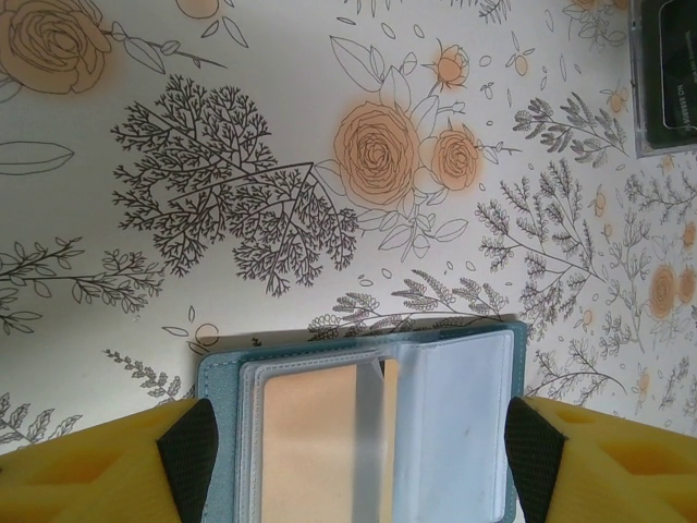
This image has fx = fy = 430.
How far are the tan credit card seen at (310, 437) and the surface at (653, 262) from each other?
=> About 27.4 centimetres apart.
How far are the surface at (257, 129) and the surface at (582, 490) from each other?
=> About 12.7 centimetres apart.
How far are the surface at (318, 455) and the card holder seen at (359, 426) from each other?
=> About 1.8 centimetres apart.
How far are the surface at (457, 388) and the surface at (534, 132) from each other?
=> About 13.3 centimetres apart.
